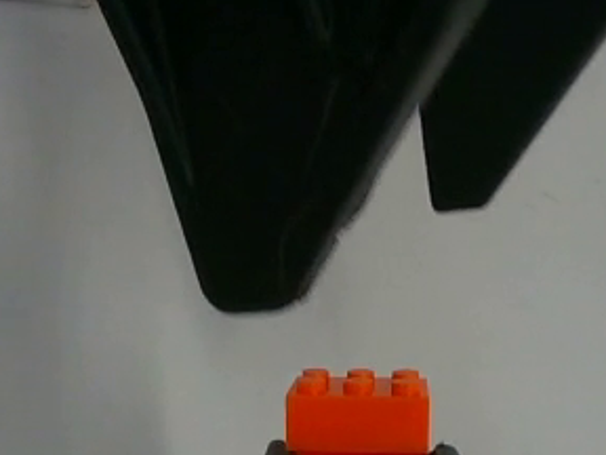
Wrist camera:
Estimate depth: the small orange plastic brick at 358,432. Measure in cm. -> Around 13.5 cm.
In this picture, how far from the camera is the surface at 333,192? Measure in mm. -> Around 96 mm.
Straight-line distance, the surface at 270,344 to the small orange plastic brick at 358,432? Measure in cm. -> Around 22.6 cm.
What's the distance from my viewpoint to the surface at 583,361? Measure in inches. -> Around 15.9 in.
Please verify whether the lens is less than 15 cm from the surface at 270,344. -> No.
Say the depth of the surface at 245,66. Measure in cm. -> Around 9.7 cm.
